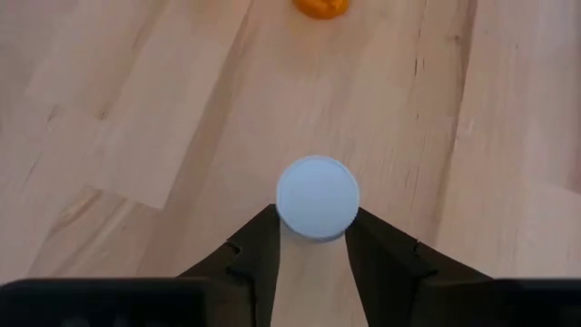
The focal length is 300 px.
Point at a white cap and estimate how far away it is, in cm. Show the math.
Location: (318, 189)
Endpoints: (280, 178), (355, 216)
Apparent span = sqrt((355 - 280)^2 + (216 - 178)^2) = 84 px
Physical span ≈ 2.5 cm
Depth = focal length * physical span / apparent span = 300 * 2.5 / 84 = 8.9 cm
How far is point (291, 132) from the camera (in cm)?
16.1
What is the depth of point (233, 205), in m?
0.15
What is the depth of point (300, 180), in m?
0.09
